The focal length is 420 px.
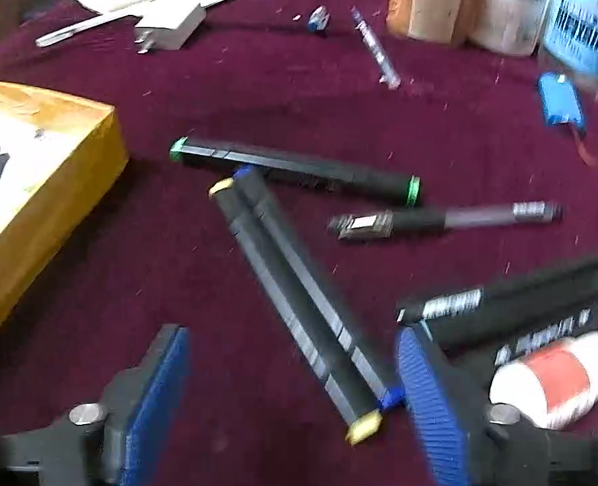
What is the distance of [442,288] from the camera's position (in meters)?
0.20

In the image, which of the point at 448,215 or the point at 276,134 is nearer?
the point at 448,215

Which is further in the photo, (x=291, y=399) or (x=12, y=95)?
(x=12, y=95)

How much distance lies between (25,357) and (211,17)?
1.200 feet

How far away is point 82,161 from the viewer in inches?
7.94

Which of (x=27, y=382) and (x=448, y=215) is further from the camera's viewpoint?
(x=448, y=215)

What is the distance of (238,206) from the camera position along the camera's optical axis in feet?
0.69

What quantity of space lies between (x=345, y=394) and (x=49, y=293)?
15.7cm

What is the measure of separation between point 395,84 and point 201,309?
8.86 inches

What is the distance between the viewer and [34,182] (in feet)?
0.76

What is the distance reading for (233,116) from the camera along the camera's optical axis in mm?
277

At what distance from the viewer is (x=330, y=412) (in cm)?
16.2

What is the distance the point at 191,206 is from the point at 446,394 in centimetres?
17.9

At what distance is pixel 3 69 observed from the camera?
34.2cm

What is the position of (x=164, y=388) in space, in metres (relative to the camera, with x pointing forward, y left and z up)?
(0.091, 0.032, -0.035)

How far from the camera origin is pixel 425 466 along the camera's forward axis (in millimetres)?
146

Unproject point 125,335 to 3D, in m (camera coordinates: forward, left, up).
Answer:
(0.179, 0.081, -0.044)

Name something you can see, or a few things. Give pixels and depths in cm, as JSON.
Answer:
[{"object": "red-labelled white bottle", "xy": [557, 379], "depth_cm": 13.3}, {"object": "charger", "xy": [170, 32], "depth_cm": 32.7}, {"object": "green-capped marker", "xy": [294, 170], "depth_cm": 22.9}, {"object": "blue-tipped black marker", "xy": [317, 291], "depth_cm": 18.1}, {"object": "gel pen", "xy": [442, 221], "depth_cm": 21.4}]
